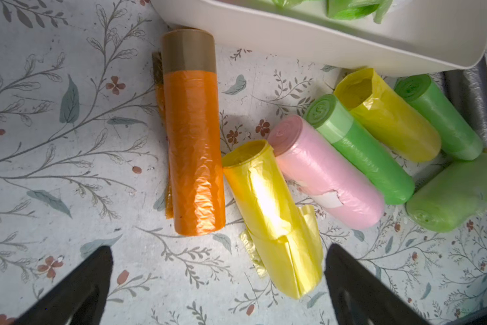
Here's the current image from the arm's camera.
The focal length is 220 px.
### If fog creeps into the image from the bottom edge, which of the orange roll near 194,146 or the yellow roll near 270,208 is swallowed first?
the yellow roll

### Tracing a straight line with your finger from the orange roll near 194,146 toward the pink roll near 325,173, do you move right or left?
right

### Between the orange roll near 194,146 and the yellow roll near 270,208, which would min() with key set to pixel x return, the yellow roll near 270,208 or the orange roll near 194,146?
the orange roll

